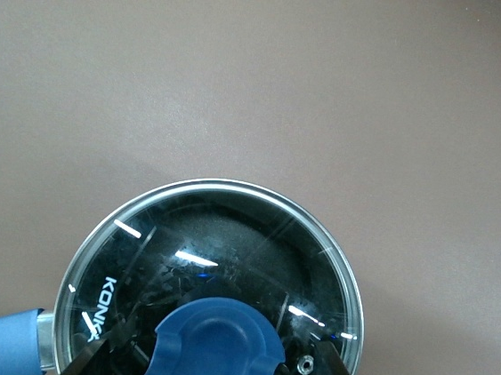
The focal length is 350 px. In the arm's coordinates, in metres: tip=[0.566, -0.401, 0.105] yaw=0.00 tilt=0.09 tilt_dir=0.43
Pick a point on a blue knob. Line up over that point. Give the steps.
Blue knob: at (219, 351)
Where the gripper would land: (213, 347)
Gap right in the image ~ 0.003 m
Gap up in the image ~ 0.003 m
Image right, in the arm's axes = (cos(yaw), sin(yaw)) = (cos(0.00), sin(0.00)) = (1.000, 0.000)
Image up, in the arm's axes = (-sin(yaw), cos(yaw)) = (0.000, 1.000)
Move = gap right * image right + gap up * image up = 0.003 * (1.000, 0.000) + 0.003 * (0.000, 1.000) = (0.003, 0.003) m
Target = tip + move = (0.566, -0.401) + (0.003, 0.003) = (0.569, -0.398) m
Distance to move = sqrt(0.003**2 + 0.003**2) = 0.004 m
Lined up already (within 0.02 m)? 0.004 < 0.02, so yes
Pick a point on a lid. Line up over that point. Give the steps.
Lid: at (191, 240)
Where the gripper would land: (213, 347)
Gap right in the image ~ -0.010 m
Gap up in the image ~ 0.047 m
Image right, in the arm's axes = (cos(yaw), sin(yaw)) = (cos(0.00), sin(0.00)) = (1.000, 0.000)
Image up, in the arm's axes = (-sin(yaw), cos(yaw)) = (0.000, 1.000)
Move = gap right * image right + gap up * image up = -0.010 * (1.000, 0.000) + 0.047 * (0.000, 1.000) = (-0.010, 0.047) m
Target = tip + move = (0.566, -0.401) + (-0.010, 0.047) = (0.556, -0.354) m
Distance to move = sqrt((-0.010)**2 + 0.047**2) = 0.048 m
Lined up already (within 0.02 m)? 0.048 >= 0.02, so no
